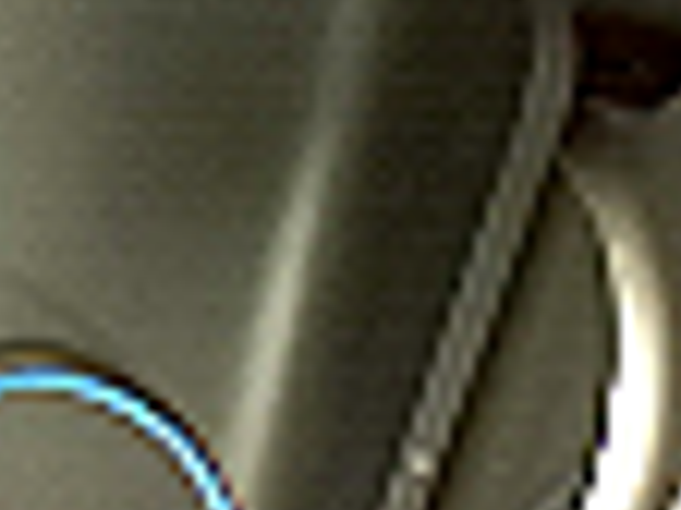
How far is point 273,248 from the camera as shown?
266 mm

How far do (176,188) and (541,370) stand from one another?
0.093m

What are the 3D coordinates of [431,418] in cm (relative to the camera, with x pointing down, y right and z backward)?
(3.8, 2.1, -25.7)

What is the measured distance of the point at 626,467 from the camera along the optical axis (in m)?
0.215

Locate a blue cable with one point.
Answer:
(42,382)

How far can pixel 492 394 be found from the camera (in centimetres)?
25.8

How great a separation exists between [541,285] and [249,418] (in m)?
0.082

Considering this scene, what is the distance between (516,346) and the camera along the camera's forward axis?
252mm

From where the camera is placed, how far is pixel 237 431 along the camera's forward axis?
0.278m

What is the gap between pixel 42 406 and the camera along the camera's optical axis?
260 mm

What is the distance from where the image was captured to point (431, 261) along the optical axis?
0.820ft

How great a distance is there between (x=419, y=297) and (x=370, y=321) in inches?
0.61

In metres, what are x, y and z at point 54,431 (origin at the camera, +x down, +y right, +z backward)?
(0.042, -0.069, -0.263)

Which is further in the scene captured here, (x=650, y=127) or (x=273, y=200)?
(x=273, y=200)

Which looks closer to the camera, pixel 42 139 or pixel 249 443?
pixel 42 139

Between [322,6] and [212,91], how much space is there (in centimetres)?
3.3

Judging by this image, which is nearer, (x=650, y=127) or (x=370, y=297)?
(x=650, y=127)

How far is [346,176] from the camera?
261 millimetres
